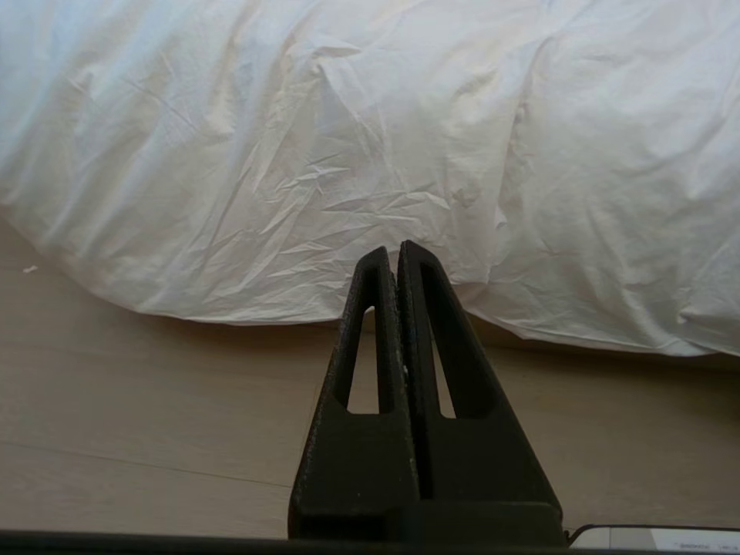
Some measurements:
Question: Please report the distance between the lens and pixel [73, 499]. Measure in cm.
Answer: 79.5 cm

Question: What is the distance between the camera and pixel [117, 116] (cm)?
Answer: 63.5 cm

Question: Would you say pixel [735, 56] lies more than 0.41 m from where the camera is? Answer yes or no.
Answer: yes

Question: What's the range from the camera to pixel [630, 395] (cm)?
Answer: 92.7 cm

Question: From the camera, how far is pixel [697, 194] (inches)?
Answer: 22.5 in

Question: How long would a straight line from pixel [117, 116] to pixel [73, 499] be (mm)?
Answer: 612 mm

